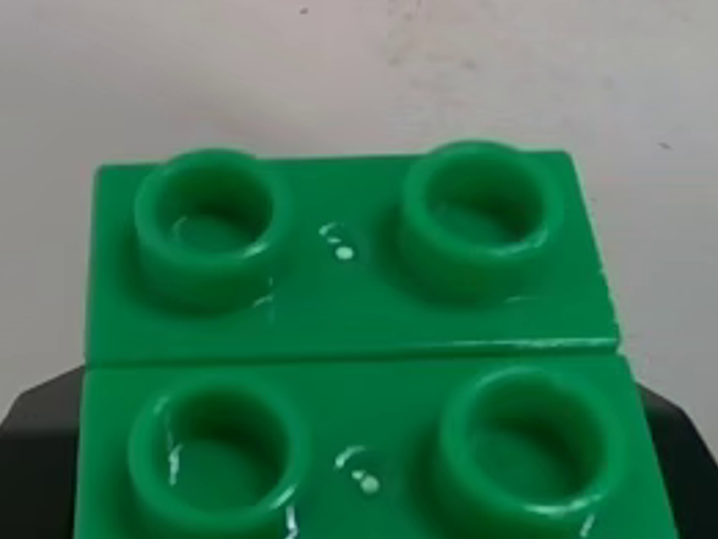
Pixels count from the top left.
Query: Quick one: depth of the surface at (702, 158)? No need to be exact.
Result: It's roughly 0.13 meters from the lens.
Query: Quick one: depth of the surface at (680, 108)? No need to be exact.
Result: It's roughly 0.13 meters from the lens.
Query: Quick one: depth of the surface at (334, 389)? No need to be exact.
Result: It's roughly 0.07 meters from the lens.
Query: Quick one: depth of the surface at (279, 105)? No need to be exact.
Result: It's roughly 0.13 meters from the lens.
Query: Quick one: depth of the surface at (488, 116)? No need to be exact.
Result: It's roughly 0.13 meters from the lens.
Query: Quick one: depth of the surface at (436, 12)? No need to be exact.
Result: It's roughly 0.14 meters from the lens.
